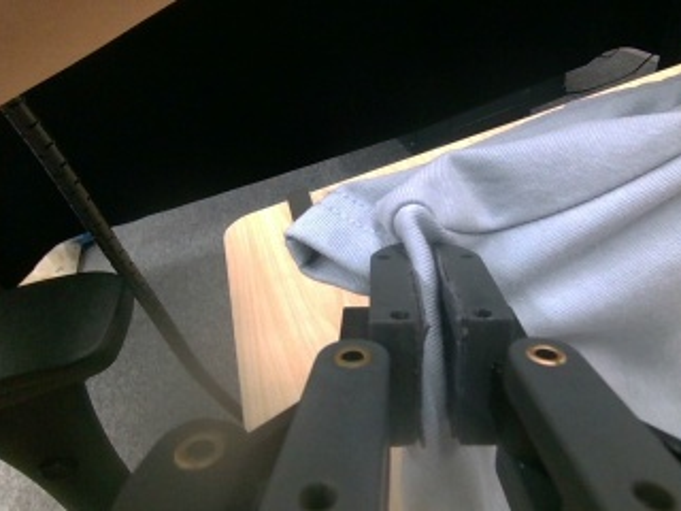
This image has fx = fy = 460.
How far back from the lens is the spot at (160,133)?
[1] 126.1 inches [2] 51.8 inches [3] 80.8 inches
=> 2
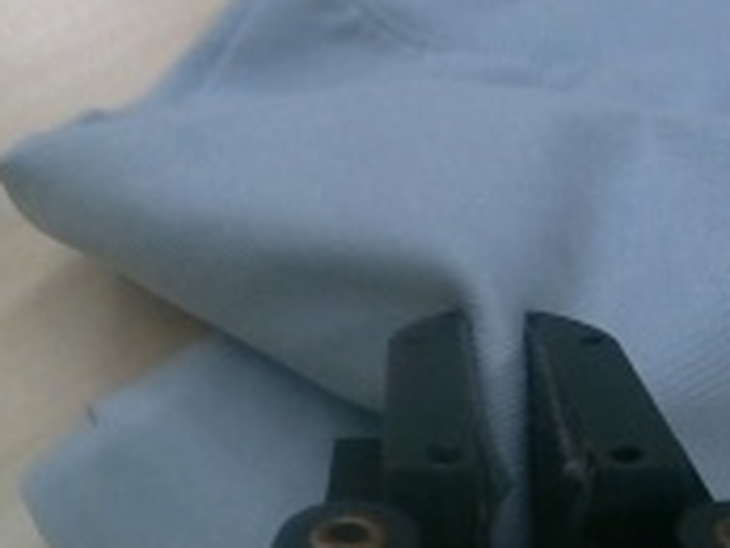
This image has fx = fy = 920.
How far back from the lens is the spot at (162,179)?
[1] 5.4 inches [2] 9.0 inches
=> 1
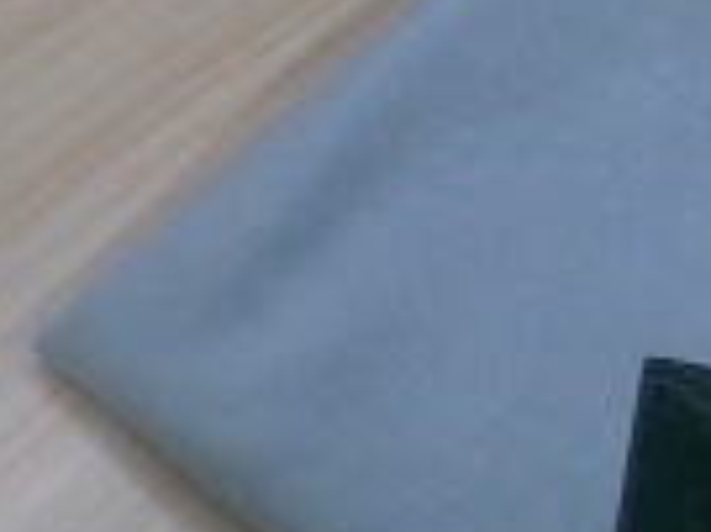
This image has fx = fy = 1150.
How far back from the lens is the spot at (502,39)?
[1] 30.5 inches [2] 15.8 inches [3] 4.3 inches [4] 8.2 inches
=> 4
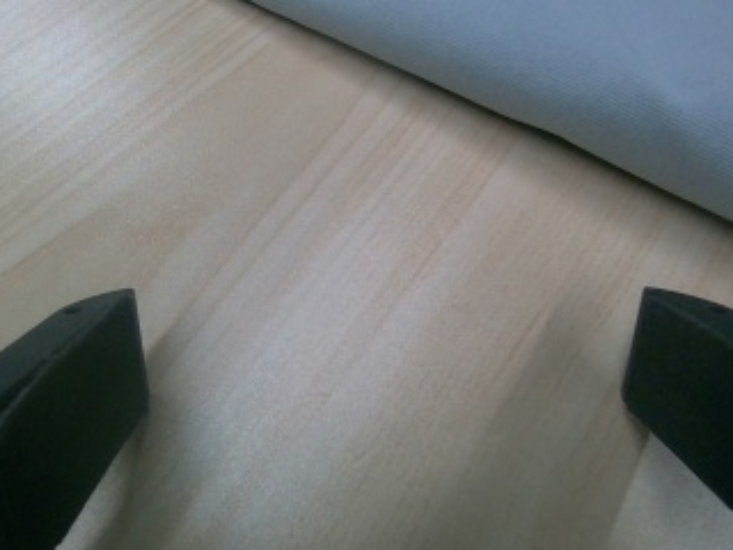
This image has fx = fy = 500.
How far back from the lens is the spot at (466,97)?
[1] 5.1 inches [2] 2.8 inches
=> 1
